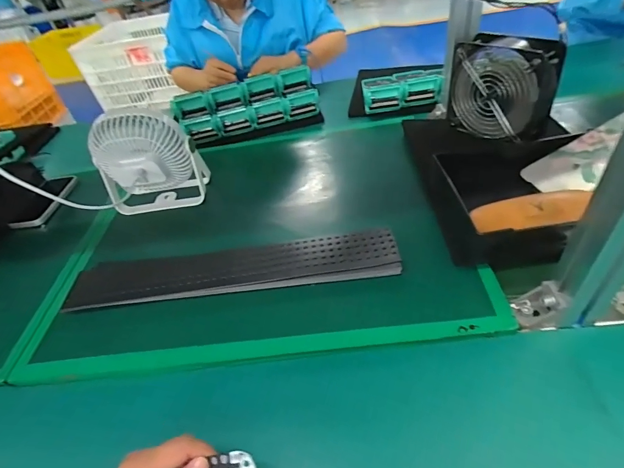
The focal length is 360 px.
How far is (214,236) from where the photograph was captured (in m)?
0.929

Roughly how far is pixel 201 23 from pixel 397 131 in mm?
571

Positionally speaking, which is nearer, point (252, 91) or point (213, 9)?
point (252, 91)

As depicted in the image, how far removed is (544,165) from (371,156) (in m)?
0.372

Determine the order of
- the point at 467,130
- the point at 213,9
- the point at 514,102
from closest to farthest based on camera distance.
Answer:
the point at 514,102
the point at 467,130
the point at 213,9

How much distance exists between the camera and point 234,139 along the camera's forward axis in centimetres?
79.8

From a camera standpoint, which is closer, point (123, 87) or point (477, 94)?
point (477, 94)

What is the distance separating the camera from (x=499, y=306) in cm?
40.1

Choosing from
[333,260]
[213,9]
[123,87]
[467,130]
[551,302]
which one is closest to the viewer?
[551,302]

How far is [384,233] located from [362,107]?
1.313 feet

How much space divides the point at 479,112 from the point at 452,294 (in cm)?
32.6

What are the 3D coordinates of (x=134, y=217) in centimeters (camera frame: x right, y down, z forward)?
(-31.1, -2.9, 62.9)

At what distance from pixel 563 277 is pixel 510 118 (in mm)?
288

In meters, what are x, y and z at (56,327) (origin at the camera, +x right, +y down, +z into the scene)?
(-0.311, 0.114, 0.438)

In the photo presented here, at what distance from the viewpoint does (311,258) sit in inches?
18.67

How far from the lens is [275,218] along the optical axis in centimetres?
110.2

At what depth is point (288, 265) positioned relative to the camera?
0.480 m

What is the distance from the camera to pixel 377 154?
77.3 cm

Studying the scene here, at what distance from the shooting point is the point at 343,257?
469 millimetres

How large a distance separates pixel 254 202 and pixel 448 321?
0.714 m

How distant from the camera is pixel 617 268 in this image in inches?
12.71

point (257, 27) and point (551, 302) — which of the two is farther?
point (257, 27)

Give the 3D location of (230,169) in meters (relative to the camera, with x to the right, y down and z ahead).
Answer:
(-0.202, -0.160, 0.893)
